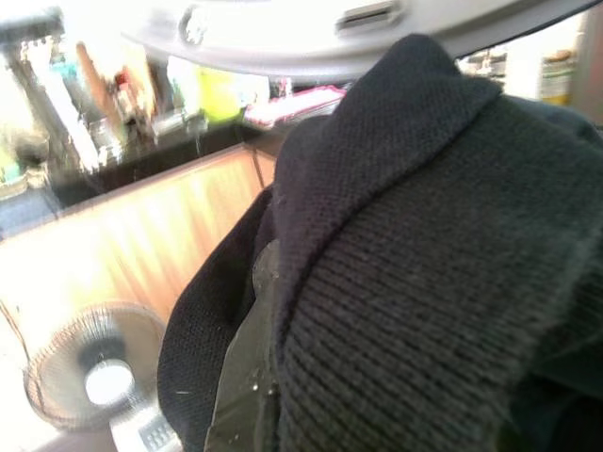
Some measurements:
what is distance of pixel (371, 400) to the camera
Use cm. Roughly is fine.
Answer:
Estimated at 7 cm.
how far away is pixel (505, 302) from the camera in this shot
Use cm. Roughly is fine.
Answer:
Close to 7 cm.
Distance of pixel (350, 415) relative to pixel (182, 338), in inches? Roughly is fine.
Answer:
Looks like 2 in.
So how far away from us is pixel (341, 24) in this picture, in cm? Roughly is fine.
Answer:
That's 15 cm.
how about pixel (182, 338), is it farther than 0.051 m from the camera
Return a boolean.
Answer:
True
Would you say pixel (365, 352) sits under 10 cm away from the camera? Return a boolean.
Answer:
True
